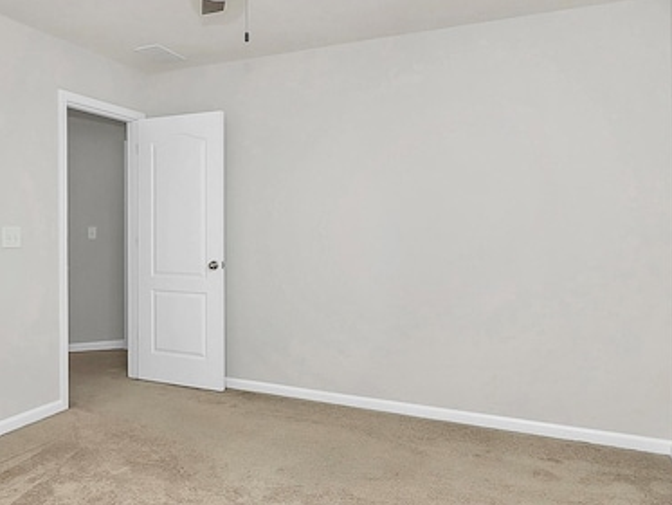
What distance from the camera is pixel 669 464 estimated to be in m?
3.22

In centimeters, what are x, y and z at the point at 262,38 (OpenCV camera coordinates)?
(-51, -145, 369)

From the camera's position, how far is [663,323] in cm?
335

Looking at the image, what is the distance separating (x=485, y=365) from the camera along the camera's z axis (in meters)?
3.66

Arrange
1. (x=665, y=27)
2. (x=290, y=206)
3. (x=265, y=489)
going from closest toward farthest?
1. (x=265, y=489)
2. (x=665, y=27)
3. (x=290, y=206)

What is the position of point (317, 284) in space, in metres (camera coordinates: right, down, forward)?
(-0.15, 0.22, 4.01)

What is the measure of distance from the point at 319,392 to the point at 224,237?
134 cm

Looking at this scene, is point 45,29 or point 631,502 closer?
point 631,502

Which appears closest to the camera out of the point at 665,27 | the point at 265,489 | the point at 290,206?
the point at 265,489

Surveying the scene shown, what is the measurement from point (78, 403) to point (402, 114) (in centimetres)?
298

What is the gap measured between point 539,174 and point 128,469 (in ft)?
9.34

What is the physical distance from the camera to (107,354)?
17.4 ft

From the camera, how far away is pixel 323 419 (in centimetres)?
366

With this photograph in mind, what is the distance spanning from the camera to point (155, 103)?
4379 millimetres

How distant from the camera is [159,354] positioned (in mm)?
4294

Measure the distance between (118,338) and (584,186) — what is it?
450 cm

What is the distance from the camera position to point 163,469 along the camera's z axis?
277cm

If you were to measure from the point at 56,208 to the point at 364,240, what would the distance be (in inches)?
82.6

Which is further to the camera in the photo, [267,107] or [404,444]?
[267,107]

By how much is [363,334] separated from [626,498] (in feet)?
5.52

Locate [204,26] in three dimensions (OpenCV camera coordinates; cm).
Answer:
(-84, -144, 341)

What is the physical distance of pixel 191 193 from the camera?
4.15m

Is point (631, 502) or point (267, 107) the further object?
point (267, 107)
